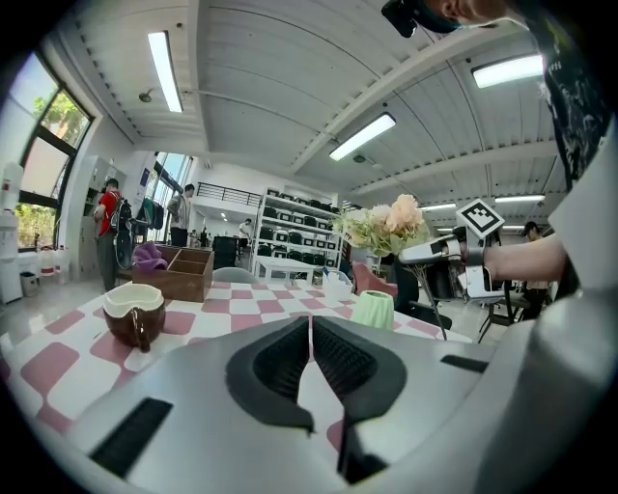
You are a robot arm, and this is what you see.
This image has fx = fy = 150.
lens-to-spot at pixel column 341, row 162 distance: 9.4 feet
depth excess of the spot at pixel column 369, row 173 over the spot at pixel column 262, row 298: 8.7 feet
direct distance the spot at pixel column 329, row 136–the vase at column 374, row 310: 8.2 feet
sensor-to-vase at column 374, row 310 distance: 0.5 feet
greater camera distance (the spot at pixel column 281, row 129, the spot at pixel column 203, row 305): the spot at pixel column 281, row 129
